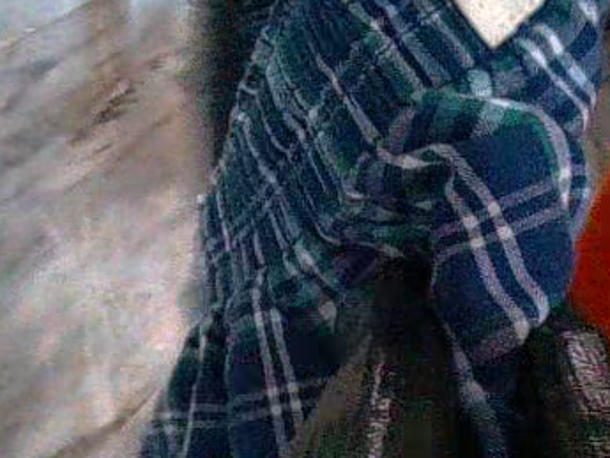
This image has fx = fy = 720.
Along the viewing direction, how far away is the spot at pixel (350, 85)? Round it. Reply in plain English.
About 4 inches.
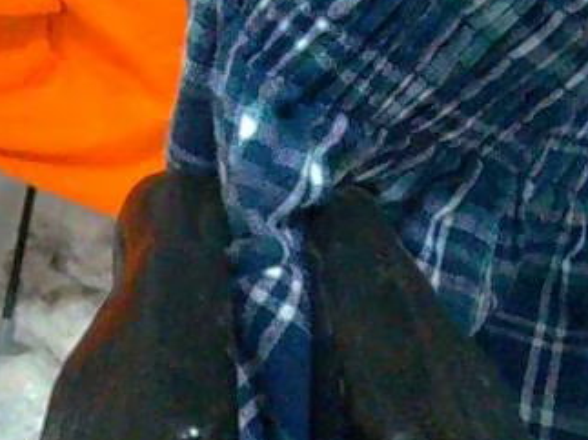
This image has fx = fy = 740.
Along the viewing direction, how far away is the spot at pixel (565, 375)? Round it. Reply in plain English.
About 5 inches.
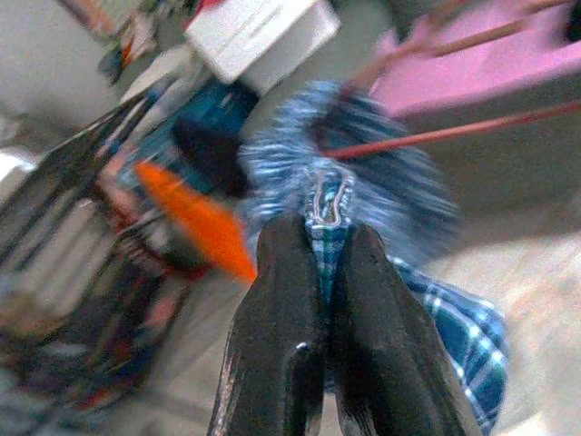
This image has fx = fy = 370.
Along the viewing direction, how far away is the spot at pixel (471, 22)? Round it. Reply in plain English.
About 35 inches.
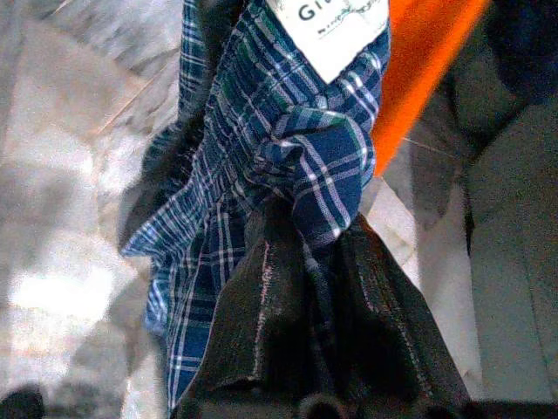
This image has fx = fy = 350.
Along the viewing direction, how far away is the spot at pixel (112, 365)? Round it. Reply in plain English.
About 25 inches.
